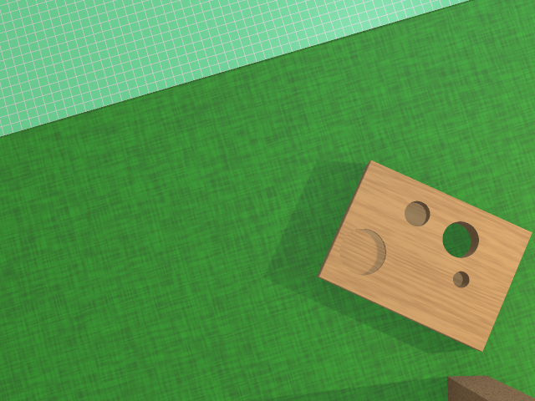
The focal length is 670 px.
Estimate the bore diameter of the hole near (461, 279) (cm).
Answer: 1.2
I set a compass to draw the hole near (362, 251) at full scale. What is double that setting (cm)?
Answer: 3.5
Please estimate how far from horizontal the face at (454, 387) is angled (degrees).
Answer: 90
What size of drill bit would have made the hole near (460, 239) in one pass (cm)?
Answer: 2.8
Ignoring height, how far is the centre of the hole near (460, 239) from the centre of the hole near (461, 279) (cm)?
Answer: 3.0
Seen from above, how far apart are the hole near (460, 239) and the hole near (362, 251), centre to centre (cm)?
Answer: 7.5
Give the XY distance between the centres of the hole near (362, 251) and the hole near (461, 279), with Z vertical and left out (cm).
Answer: 7.6
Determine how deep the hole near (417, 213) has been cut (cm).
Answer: 1.2
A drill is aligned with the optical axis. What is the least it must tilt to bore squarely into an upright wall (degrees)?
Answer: 84
